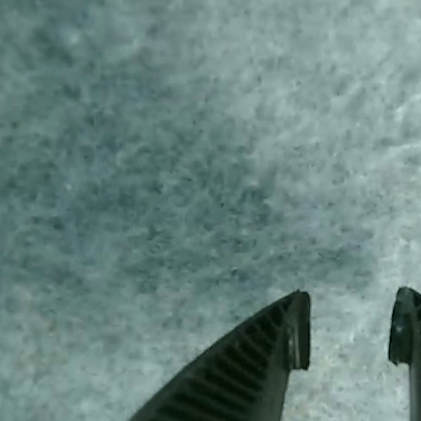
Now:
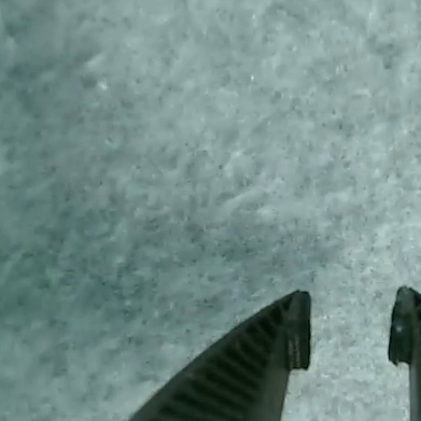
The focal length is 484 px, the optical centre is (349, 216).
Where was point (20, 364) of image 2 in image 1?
[105, 269]
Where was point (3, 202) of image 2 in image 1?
[133, 83]
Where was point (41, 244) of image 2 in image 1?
[165, 142]
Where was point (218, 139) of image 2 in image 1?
[396, 75]
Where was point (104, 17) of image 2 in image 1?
out of view
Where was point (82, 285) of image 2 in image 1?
[199, 200]
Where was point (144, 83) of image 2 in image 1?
out of view
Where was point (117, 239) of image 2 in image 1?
[253, 159]
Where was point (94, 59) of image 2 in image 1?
out of view
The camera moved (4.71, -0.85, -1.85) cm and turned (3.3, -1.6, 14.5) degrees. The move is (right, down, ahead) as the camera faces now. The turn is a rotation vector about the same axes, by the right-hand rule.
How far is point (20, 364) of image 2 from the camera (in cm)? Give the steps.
In image 1: (105, 269)
Lens distortion: small
With the camera's turn undone = (105, 269) rotated by (-3.3, 1.6, -14.5) degrees = (143, 354)
Disparity in x = 143 - 20 = 123 px
Pixels from centre = 143 - 349 = -206 px
Depth = (focal length * move right - pixels from centre * move ahead) / disparity = (484 * 4.71 - (-206) * (-1.85)) / 123 = (2279.64 - 381.1) / 123 = 1898.54 / 123 = 15.4 cm
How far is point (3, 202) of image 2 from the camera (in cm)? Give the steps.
In image 1: (133, 83)
Lens distortion: small
With the camera's turn undone = (133, 83) rotated by (-3.3, 1.6, -14.5) degrees = (129, 169)
Disparity in x = 129 - 3 = 126 px
Pixels from centre = 129 - 349 = -220 px
Depth = (focal length * move right - pixels from centre * move ahead) / disparity = (484 * 4.71 - (-220) * (-1.85)) / 126 = (2279.64 - 407) / 126 = 1872.64 / 126 = 14.9 cm
